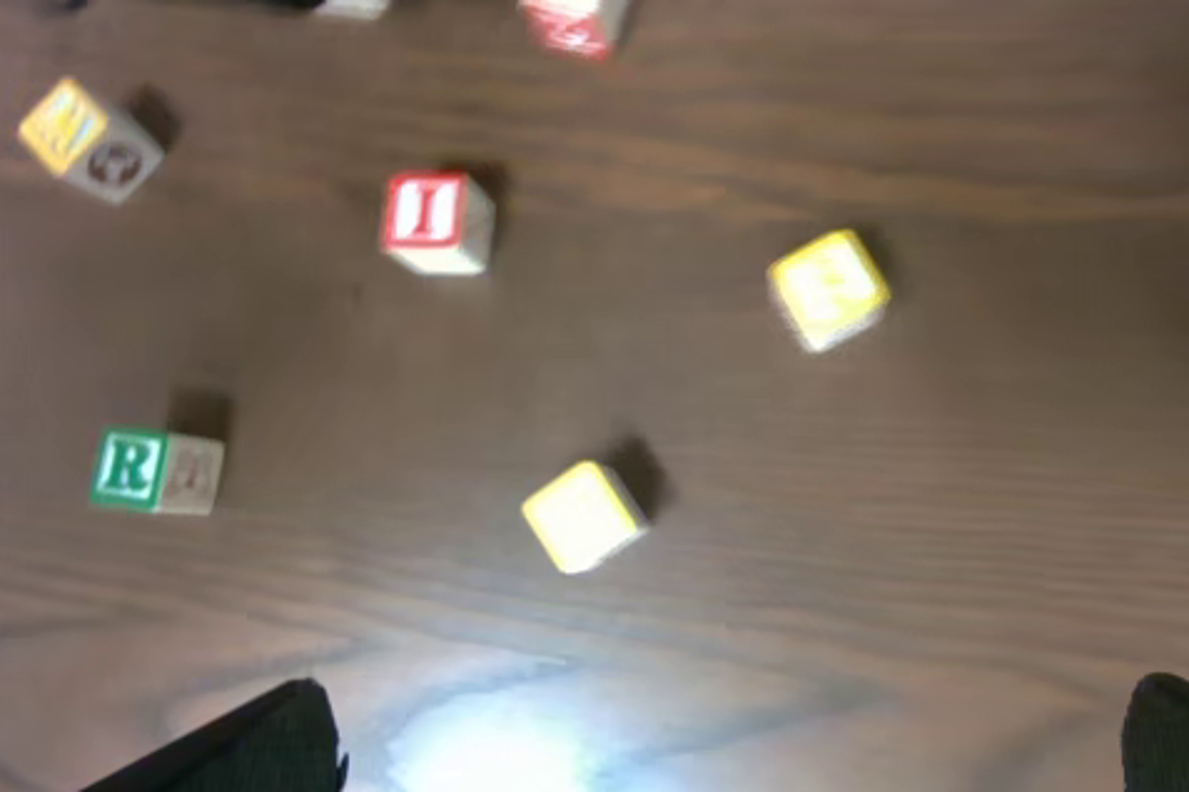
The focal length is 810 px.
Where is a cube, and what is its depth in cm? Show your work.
Location: (158, 471)
Edges: (151, 510), (164, 432)
Apparent size = √((164 − 151)² + (510 − 432)²) = 79 px
Real size ≈ 3.0 cm
Distance = focal length × real size ÷ apparent size = 810 × 3.0 ÷ 79 = 30.8 cm
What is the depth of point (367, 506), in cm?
32.7
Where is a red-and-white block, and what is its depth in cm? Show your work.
Location: (439, 207)
Edges: (385, 224), (492, 224)
Apparent size = 492 − 385 = 107 px
Real size ≈ 4.1 cm
Distance = focal length × real size ÷ apparent size = 810 × 4.1 ÷ 107 = 31.0 cm
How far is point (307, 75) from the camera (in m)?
0.353
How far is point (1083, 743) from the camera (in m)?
0.288
